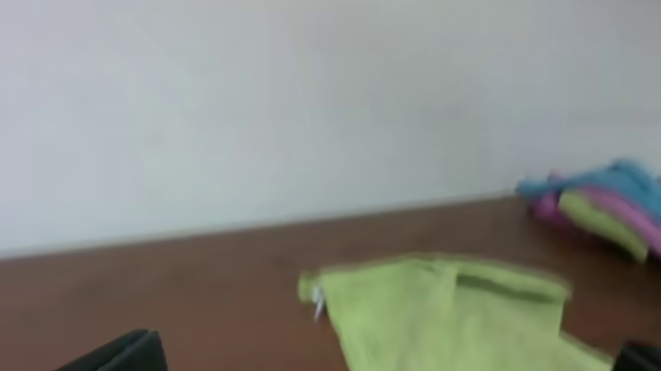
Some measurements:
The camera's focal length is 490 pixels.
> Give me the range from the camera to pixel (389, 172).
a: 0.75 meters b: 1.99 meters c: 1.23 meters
a: 0.75 meters
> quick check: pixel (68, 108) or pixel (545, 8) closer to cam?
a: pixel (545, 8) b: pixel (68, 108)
b: pixel (68, 108)
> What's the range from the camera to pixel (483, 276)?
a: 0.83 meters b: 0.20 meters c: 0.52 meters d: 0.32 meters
c: 0.52 meters
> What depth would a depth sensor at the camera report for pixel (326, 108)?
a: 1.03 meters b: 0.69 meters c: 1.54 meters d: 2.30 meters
b: 0.69 meters
